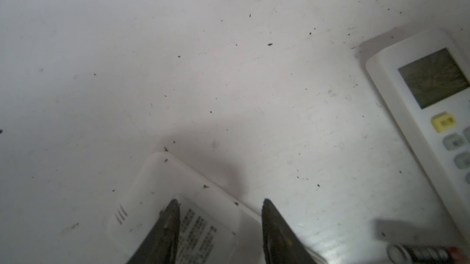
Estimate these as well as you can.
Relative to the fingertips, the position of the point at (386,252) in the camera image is lower.
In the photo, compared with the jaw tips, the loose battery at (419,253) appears lower.
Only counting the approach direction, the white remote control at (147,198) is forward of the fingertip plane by 6 mm.
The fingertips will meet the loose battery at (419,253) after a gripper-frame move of 122 mm right, 34 mm down and 5 mm back.
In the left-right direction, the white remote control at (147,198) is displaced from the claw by 40 mm left.
